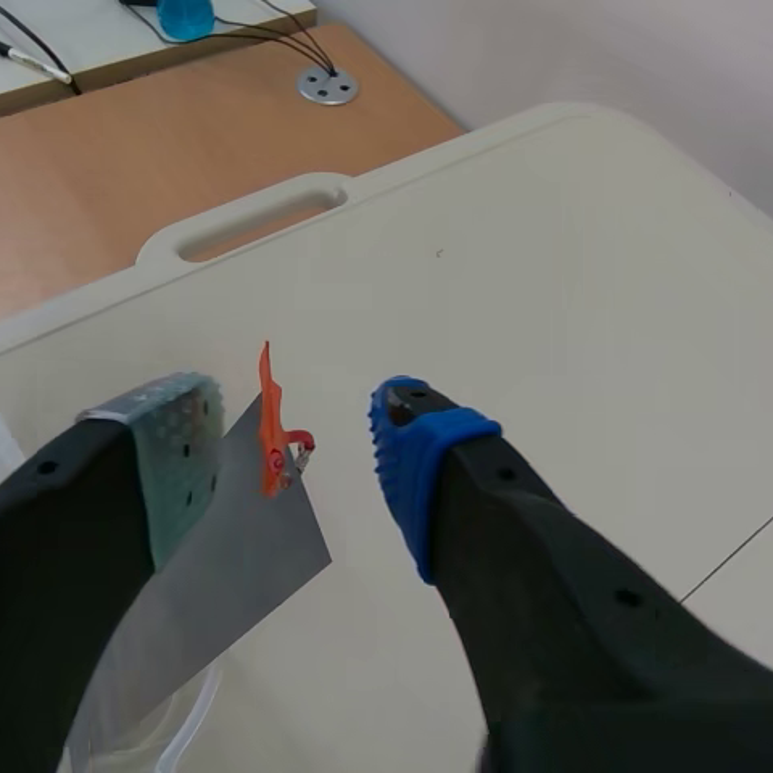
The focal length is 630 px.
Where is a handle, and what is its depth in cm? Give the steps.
Location: (322, 189)
Endpoints: (139, 253), (350, 179)
Size in pixels = sqrt((350 - 139)**2 + (253 - 179)**2) = 224 px
Actual size ~ 12.5 cm
Distance = focal length * actual size / size in pixels = 630 * 12.5 / 224 = 35.2 cm
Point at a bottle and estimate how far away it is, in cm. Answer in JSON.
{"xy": [190, 24], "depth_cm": 76.7}
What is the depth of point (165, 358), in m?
0.288
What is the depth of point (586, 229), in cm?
35.8
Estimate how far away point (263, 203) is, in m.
0.362
